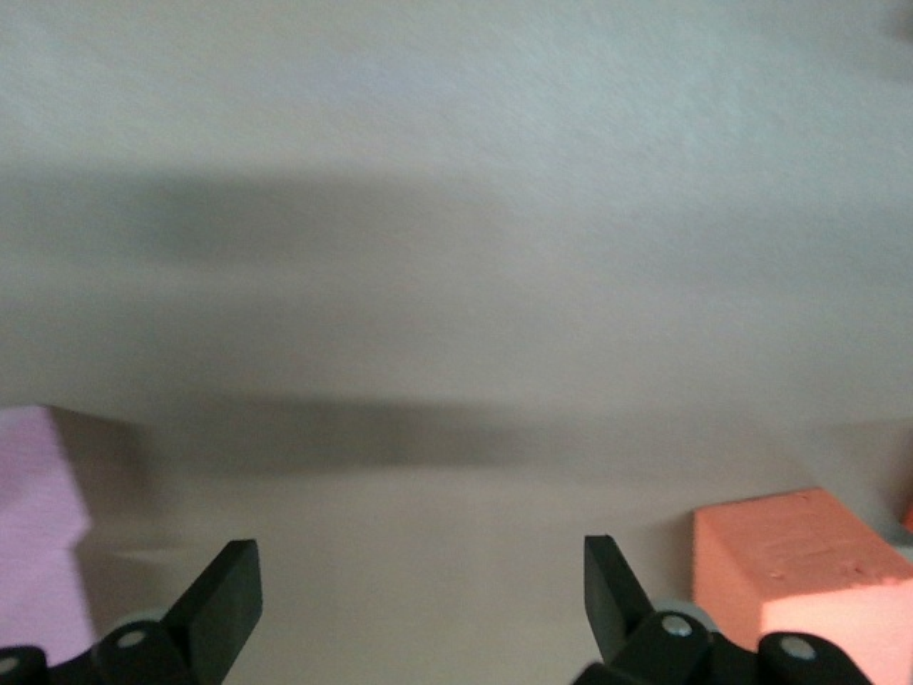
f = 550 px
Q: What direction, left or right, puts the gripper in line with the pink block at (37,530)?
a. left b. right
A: a
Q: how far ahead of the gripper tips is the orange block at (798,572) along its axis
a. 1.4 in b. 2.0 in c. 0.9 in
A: b
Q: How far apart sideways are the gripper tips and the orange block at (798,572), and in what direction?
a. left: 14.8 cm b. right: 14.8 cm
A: b
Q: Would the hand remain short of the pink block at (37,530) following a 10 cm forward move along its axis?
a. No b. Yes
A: a
